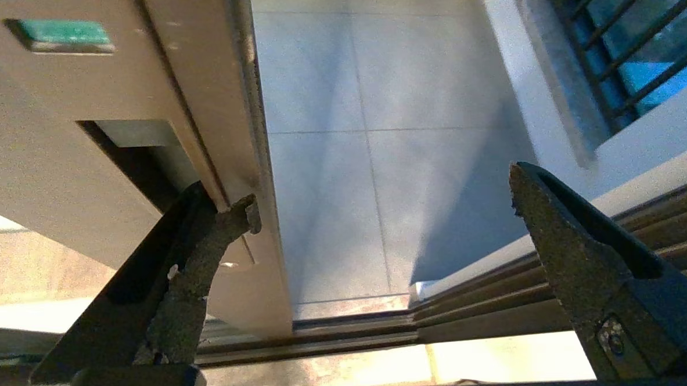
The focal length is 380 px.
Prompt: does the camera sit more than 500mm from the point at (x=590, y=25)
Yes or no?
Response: yes

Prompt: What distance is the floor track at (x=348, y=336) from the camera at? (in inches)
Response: approx. 44.7in

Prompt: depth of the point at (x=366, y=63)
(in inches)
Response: approx. 60.0in

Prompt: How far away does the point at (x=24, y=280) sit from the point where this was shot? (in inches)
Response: approx. 43.3in

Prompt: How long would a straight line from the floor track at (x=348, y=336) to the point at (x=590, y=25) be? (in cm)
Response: approx. 127.8cm

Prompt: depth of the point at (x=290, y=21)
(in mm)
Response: approx. 1557mm

